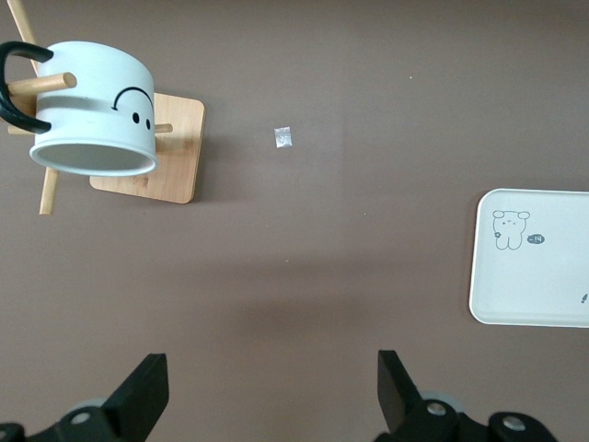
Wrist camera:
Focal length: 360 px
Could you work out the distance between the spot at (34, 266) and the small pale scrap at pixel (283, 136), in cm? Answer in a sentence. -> Going straight from the spot at (34, 266) to the small pale scrap at pixel (283, 136) covers 45.7 cm.
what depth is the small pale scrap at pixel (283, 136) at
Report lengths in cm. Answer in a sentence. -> The z-distance from the camera to the small pale scrap at pixel (283, 136) is 55.7 cm.
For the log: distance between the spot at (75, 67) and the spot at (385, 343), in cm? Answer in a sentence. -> The distance of the spot at (75, 67) from the spot at (385, 343) is about 54.6 cm.
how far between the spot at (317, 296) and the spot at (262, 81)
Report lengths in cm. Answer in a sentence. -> From the spot at (317, 296) to the spot at (262, 81) it is 34.9 cm.
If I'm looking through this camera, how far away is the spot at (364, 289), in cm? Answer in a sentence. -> The spot at (364, 289) sits 57.9 cm from the camera.
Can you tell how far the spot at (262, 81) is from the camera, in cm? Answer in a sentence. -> Measured from the camera, the spot at (262, 81) is 55.0 cm away.
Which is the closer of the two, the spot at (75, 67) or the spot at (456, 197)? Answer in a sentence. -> Of the spot at (456, 197) and the spot at (75, 67), the one nearer the lens is the spot at (75, 67).
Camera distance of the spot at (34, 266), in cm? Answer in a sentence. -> In camera coordinates, the spot at (34, 266) has a depth of 57.6 cm.
